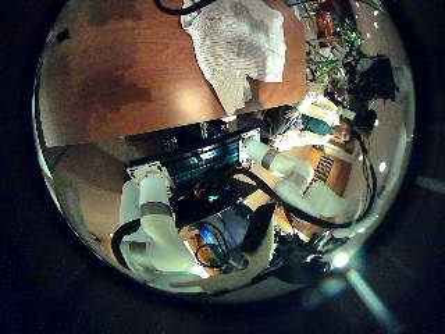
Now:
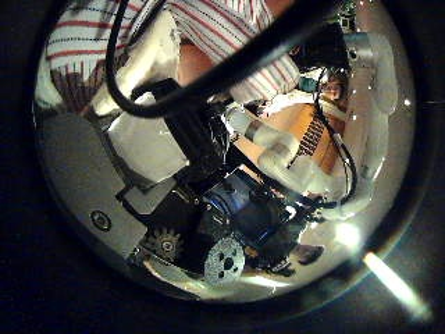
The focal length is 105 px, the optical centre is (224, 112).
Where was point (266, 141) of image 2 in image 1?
[283, 168]
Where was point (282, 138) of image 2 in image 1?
[298, 167]
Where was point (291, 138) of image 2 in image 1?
[306, 166]
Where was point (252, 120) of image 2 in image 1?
[269, 148]
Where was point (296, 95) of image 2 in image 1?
[307, 136]
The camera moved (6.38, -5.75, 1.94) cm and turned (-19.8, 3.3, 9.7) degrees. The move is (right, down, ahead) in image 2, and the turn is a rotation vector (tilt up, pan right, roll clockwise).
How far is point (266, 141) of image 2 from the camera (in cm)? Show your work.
Match in image 1: (283, 168)
Lens distortion: too large to triangulate
Depth by eye ≈ 35.9 cm
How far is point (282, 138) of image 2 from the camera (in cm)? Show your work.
Match in image 1: (298, 167)
Lens distortion: too large to triangulate
Depth by eye ≈ 32.9 cm
